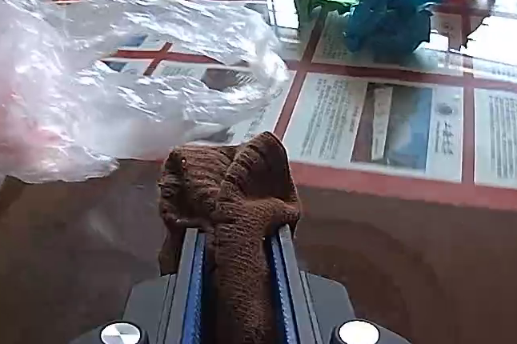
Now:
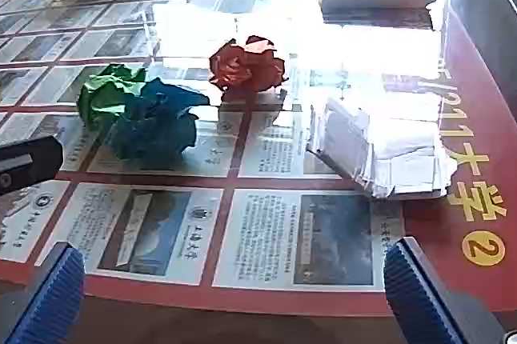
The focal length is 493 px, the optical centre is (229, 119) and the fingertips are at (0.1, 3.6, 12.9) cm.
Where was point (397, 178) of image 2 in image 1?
out of view
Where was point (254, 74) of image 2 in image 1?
out of view
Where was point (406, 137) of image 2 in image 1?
out of view
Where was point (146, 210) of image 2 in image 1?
[390, 104]
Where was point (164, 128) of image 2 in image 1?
[403, 21]
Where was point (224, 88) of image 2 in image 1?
out of view
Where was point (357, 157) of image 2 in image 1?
out of view
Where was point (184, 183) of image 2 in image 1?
[422, 79]
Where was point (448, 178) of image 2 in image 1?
out of view
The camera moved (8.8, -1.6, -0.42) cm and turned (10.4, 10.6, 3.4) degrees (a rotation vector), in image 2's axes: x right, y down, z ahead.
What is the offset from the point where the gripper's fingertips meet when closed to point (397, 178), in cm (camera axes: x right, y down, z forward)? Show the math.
Same point in image 1: out of view, so can't triangulate
Depth ≈ 25.4 cm
Right of the camera ≈ 9.1 cm
Down from the camera ≈ 3.2 cm
From the fingertips = (right, down, depth) - fingertips = (9.1, 3.2, 25.4) - (0.1, 3.6, 12.9) = (9.0, -0.4, 12.5) cm
Would the fingertips close on that exact spot? no
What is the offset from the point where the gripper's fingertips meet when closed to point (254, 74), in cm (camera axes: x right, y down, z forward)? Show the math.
Same point in image 1: out of view, so can't triangulate
Depth ≈ 34.9 cm
Right of the camera = (x - centre x) * depth / focal length = (254 - 229) * 34.9 / 493 = 1.8 cm
Down from the camera = (y - centre y) * depth / focal length = (74 - 119) * 34.9 / 493 = -3.2 cm
From the fingertips = (right, down, depth) - fingertips = (1.8, -3.2, 34.9) - (0.1, 3.6, 12.9) = (1.7, -6.8, 22.0) cm
Would the fingertips close on that exact spot? no
